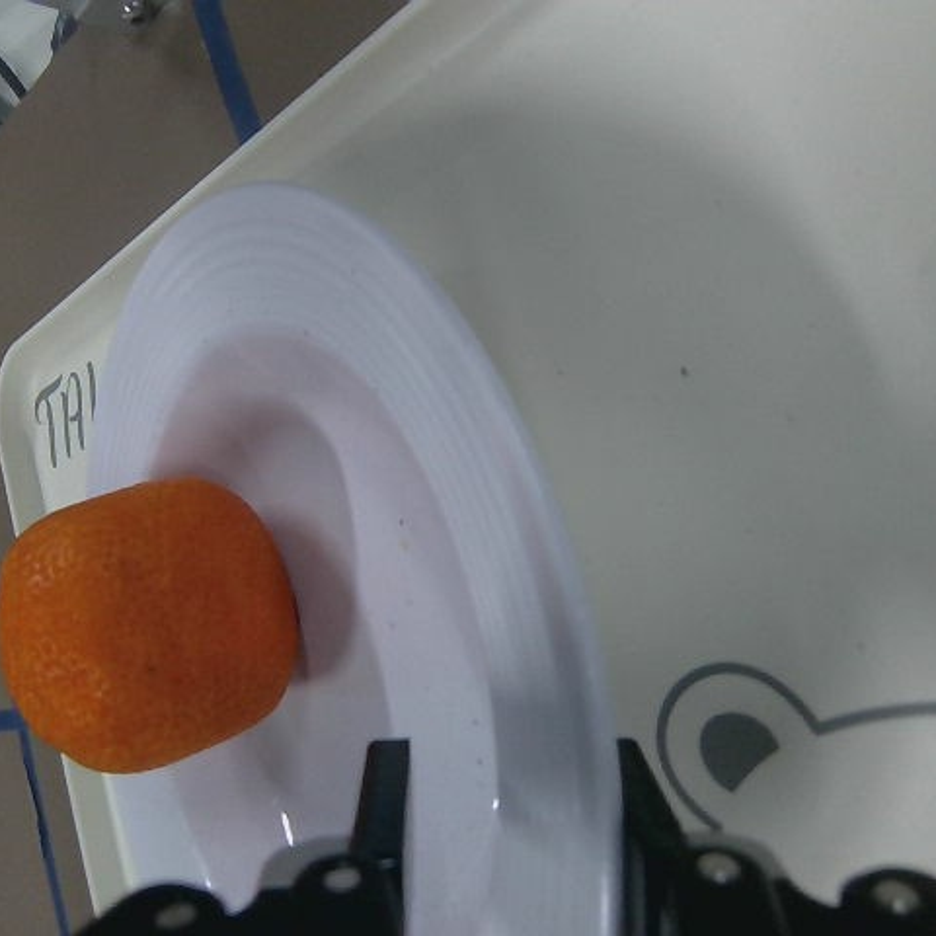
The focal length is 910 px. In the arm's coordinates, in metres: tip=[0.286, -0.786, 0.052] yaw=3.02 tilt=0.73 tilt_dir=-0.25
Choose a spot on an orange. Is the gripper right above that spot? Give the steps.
Orange: pixel (149, 632)
Going straight down, the gripper lands at: (628, 730)
Error right in the picture ≈ -0.099 m
Error up in the picture ≈ 0.018 m
Picture right, in the arm's axes = (cos(yaw), sin(yaw)) = (cos(3.02), sin(3.02)) = (-0.993, 0.121)
Picture up, in the arm's axes = (-sin(yaw), cos(yaw)) = (-0.121, -0.993)
Move = error right × picture right + error up × picture up = -0.099 × (-0.993, 0.121) + 0.018 × (-0.121, -0.993) = (0.096, -0.030) m
New position = tip + move = (0.286, -0.786) + (0.096, -0.030) = (0.382, -0.816) m
Length of the move = √(0.096² + (-0.030)²) = 0.101 m
Lined up (within 0.02 m)? 0.101 ≥ 0.02, so no
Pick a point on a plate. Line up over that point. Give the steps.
Plate: pixel (293, 365)
Going straight down, the gripper lands at: (628, 730)
Error right in the picture ≈ -0.066 m
Error up in the picture ≈ 0.082 m
Picture right, in the arm's axes = (cos(yaw), sin(yaw)) = (cos(3.02), sin(3.02)) = (-0.993, 0.121)
Picture up, in the arm's axes = (-sin(yaw), cos(yaw)) = (-0.121, -0.993)
Move = error right × picture right + error up × picture up = -0.066 × (-0.993, 0.121) + 0.082 × (-0.121, -0.993) = (0.056, -0.089) m
New position = tip + move = (0.286, -0.786) + (0.056, -0.089) = (0.342, -0.875) m
Length of the move = √(0.056² + (-0.089)²) = 0.105 m
Already lined up (within 0.02 m)? 0.105 ≥ 0.02, so no
